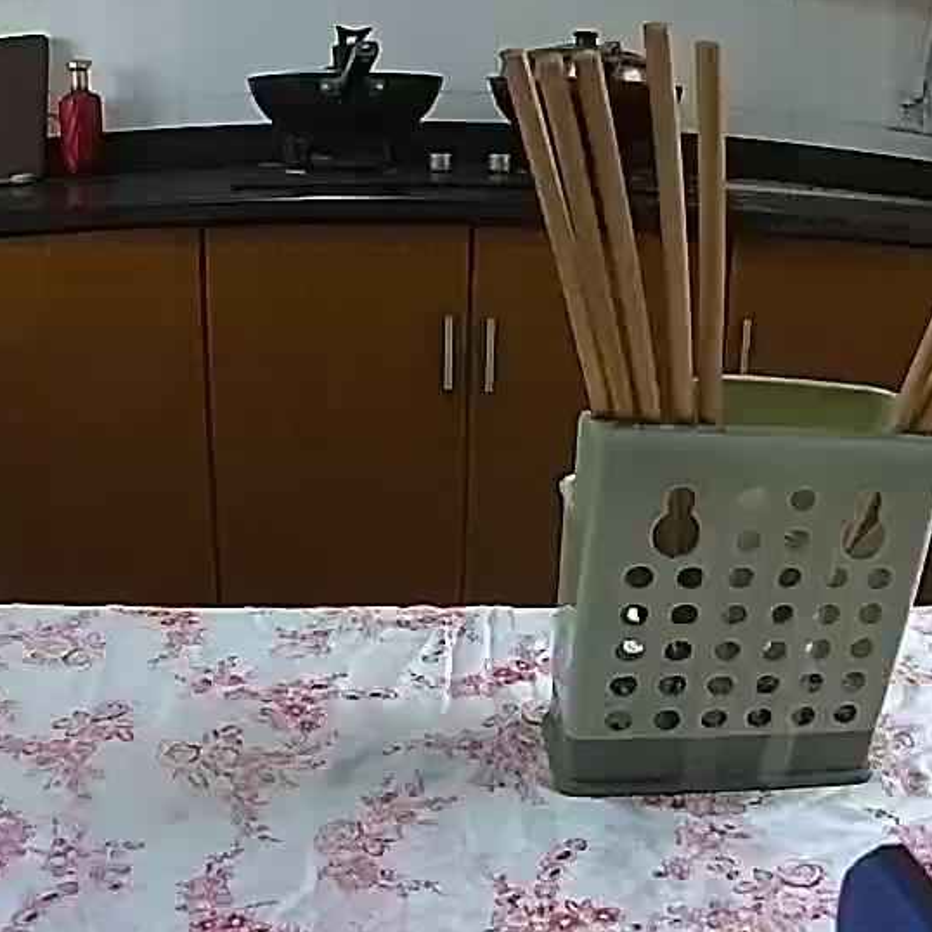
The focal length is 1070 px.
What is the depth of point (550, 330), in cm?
145.2
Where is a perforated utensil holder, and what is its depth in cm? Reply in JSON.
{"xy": [742, 569], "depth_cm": 33.9}
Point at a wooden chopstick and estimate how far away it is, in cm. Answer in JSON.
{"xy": [647, 380], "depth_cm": 30.7}
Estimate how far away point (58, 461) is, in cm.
151.0
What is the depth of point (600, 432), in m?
0.317
